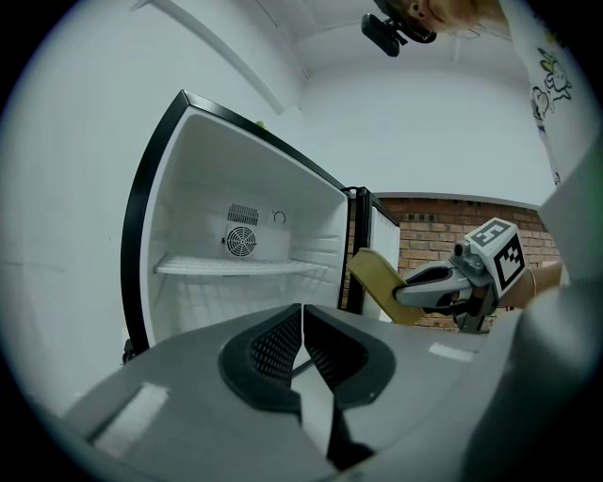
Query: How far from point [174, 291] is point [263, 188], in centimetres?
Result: 32.9
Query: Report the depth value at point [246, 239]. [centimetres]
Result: 37.2
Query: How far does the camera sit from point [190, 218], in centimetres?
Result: 27.5
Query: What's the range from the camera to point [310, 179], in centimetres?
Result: 28.2
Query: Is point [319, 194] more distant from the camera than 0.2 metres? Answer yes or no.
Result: yes
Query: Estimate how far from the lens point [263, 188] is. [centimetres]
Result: 34.2
